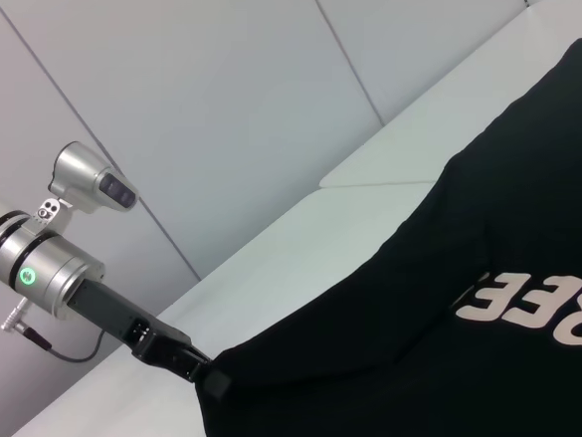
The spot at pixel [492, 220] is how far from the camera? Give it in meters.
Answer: ~0.534 meters
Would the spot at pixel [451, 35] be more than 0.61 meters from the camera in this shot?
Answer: yes
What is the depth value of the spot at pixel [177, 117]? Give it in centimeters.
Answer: ~88.8 centimeters
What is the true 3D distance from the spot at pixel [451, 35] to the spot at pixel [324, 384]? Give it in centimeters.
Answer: ~80.9 centimeters
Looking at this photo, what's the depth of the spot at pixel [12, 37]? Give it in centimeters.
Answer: ~79.9 centimeters
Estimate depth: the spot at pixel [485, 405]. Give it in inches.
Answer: ~13.8 inches
